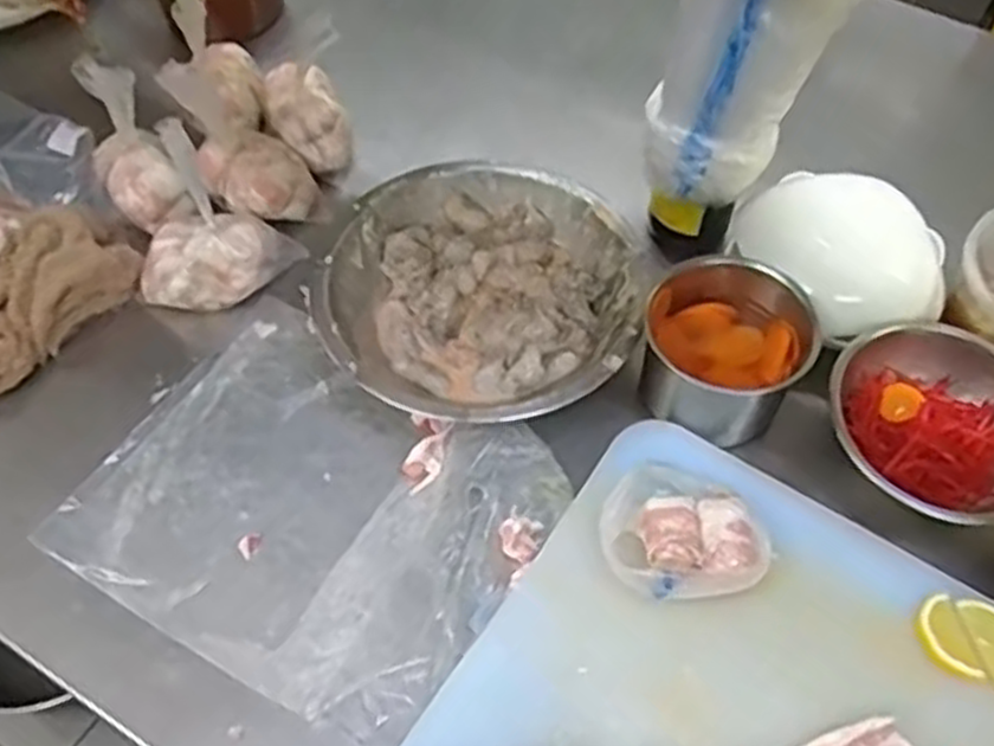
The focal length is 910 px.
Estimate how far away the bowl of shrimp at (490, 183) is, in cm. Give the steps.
Edge pixels: (316, 328), (636, 330)
True size ≈ 25.4 cm
Apparent size = sqrt((636 - 316)^2 + (330 - 328)^2) = 320 px
Distance = focal length * true size / apparent size = 910 * 25.4 / 320 = 72.2 cm
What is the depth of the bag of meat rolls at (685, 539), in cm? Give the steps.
Edge pixels: (599, 533), (767, 534)
True size ≈ 11.0 cm
Apparent size = sqrt((767 - 599)^2 + (534 - 533)^2) = 168 px
Distance = focal length * true size / apparent size = 910 * 11.0 / 168 = 59.6 cm
